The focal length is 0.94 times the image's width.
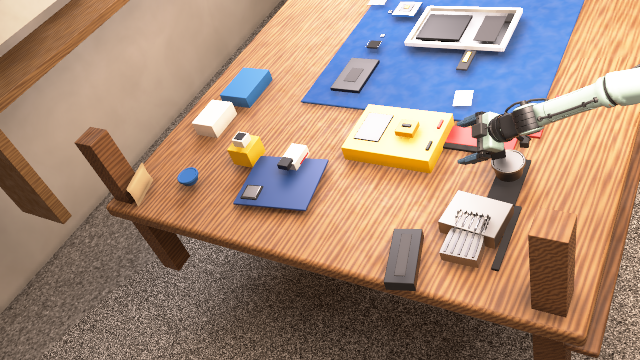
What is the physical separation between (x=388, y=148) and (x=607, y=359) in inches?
41.35

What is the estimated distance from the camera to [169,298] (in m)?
2.76

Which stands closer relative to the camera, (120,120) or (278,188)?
(278,188)

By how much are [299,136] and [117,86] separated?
165.5cm

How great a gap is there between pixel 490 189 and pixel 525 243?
0.679 ft

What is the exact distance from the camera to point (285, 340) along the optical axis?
2.44m

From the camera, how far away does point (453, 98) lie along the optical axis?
6.689ft

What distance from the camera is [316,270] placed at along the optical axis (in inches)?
68.19

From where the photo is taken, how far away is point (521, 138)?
1528 mm

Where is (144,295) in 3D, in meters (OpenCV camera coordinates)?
(-0.815, 0.536, 2.810)

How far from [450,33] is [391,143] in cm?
60.5

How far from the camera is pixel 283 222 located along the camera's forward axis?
185.9 centimetres

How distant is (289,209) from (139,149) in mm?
1986

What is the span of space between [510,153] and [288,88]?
95.9cm

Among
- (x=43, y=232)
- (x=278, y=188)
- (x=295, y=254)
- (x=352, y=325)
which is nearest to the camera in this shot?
(x=295, y=254)

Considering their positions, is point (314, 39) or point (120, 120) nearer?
point (314, 39)

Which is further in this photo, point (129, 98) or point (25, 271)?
point (129, 98)

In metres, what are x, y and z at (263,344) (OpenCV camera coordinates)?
(-0.229, 0.666, 2.452)

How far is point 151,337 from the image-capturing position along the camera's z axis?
2.63 meters

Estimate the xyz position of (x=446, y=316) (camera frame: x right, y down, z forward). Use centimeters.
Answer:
(48.5, 52.4, 232.3)

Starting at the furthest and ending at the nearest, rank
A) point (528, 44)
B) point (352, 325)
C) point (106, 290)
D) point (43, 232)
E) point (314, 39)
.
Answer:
point (43, 232) → point (106, 290) → point (314, 39) → point (352, 325) → point (528, 44)

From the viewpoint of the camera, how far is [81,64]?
313.8cm

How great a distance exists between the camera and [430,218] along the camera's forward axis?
67.62 inches
